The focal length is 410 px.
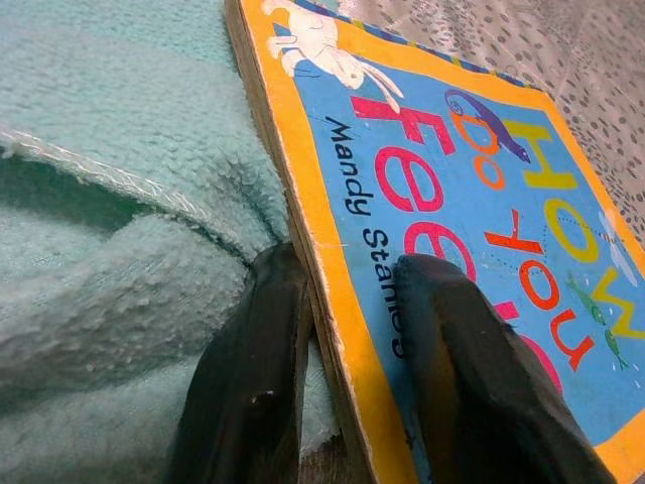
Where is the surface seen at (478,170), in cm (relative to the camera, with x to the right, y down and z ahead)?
(5.2, -2.4, 14.2)

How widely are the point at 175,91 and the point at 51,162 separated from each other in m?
0.038

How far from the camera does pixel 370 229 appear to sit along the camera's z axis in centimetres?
10.5

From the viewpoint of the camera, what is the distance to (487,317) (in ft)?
0.231

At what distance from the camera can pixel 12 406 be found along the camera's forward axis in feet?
0.210

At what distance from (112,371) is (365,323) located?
5.1 centimetres

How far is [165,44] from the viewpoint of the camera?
11.5cm

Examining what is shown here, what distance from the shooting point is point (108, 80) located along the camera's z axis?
0.091 m

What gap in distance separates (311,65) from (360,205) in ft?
0.157

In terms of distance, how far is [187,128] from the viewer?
3.60 inches

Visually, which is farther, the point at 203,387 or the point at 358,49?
the point at 358,49

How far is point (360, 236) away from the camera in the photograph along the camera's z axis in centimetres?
10.2

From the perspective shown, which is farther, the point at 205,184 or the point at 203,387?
the point at 205,184

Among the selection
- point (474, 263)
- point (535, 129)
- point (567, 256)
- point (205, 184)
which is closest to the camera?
point (205, 184)

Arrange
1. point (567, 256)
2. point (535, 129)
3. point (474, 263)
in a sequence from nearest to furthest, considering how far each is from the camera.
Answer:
point (474, 263) < point (567, 256) < point (535, 129)

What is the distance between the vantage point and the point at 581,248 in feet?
0.500

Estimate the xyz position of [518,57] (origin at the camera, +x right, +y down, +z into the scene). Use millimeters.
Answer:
(125, -120, 268)

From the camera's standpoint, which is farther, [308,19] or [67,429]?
[308,19]

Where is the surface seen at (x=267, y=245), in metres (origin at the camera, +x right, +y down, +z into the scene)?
(-0.014, 0.001, 0.098)

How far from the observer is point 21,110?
0.243 ft

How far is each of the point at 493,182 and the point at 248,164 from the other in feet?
0.297

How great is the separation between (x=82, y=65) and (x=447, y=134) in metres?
0.110

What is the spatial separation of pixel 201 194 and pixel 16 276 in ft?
0.114
